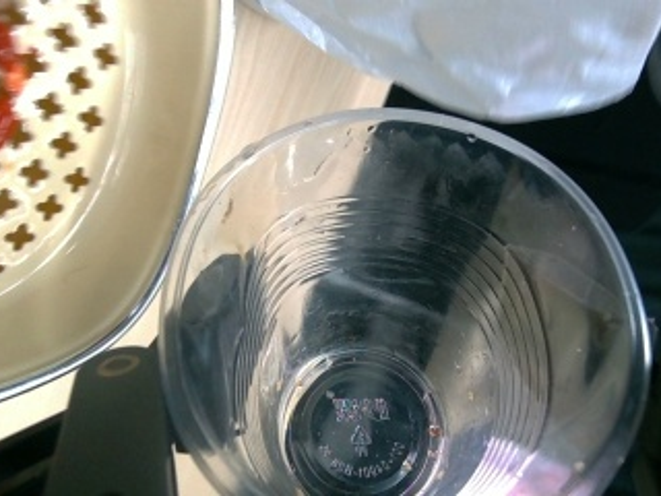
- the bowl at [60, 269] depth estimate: 5.5 in
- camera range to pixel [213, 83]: 5.5 in
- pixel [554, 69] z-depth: 7.7 in
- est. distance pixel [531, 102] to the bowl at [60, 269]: 8.5 in
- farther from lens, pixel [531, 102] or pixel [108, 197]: Pixel [531, 102]
